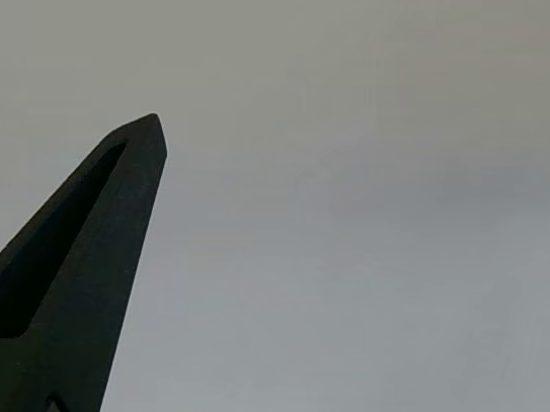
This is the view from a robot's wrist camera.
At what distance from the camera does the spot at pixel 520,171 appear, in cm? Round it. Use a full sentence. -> Measured from the camera, the spot at pixel 520,171 is 37 cm away.
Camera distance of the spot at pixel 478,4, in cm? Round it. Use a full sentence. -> The distance between the lens and the spot at pixel 478,4 is 50 cm.
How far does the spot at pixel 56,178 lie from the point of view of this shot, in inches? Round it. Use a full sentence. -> The depth of the spot at pixel 56,178 is 15 in.
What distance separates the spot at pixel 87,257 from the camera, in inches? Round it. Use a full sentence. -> The spot at pixel 87,257 lies at roughly 4 in from the camera.
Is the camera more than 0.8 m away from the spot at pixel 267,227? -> nope
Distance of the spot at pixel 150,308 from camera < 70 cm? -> yep
